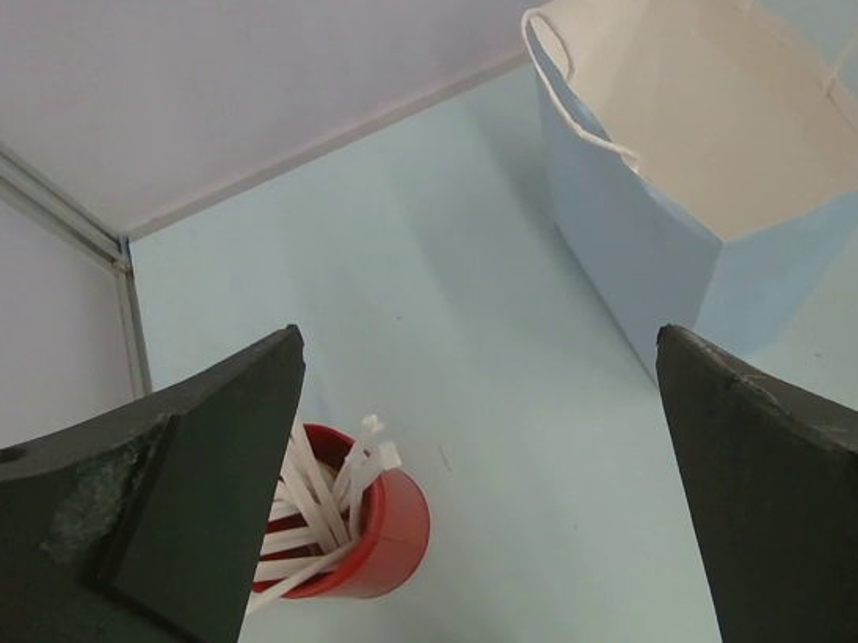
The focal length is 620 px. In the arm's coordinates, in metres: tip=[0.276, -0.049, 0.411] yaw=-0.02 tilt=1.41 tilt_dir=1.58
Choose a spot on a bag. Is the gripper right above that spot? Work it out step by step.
Bag: pixel (683, 218)
Spot straight below the gripper: (564, 537)
Offset right in the picture ~ 0.084 m
Offset up in the picture ~ 0.120 m
Picture right, in the arm's axes = (cos(yaw), sin(yaw)) = (cos(-0.02), sin(-0.02)) = (1.000, -0.020)
Picture up, in the arm's axes = (-sin(yaw), cos(yaw)) = (0.020, 1.000)
Move = offset right * picture right + offset up * picture up = 0.084 * (1.000, -0.020) + 0.120 * (0.020, 1.000) = (0.086, 0.118) m
Target = tip + move = (0.276, -0.049) + (0.086, 0.118) = (0.362, 0.069) m
Length of the move = sqrt(0.086**2 + 0.118**2) = 0.146 m
Lined up (within 0.02 m)? 0.146 >= 0.02, so no
